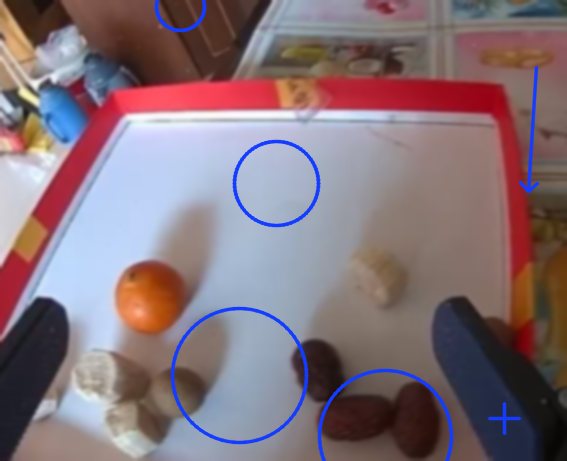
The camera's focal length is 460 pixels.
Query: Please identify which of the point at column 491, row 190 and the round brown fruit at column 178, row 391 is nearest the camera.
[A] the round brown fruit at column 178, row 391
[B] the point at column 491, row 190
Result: A
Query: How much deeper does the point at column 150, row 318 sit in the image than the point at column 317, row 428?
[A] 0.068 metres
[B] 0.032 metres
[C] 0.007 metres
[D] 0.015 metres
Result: B
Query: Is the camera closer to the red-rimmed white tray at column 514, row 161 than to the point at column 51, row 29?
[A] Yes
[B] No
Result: A
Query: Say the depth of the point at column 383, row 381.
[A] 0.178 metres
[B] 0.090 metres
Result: A
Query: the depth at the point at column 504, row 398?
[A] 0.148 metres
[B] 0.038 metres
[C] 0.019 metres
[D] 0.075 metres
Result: D
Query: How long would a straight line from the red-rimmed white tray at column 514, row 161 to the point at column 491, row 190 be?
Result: 0.023 metres
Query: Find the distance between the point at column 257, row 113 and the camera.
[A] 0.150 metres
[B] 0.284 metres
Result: B
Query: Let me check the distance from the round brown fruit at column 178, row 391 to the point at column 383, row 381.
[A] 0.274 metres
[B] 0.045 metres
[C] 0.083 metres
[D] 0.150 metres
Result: C
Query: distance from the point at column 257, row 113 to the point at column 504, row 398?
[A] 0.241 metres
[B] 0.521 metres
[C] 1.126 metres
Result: A
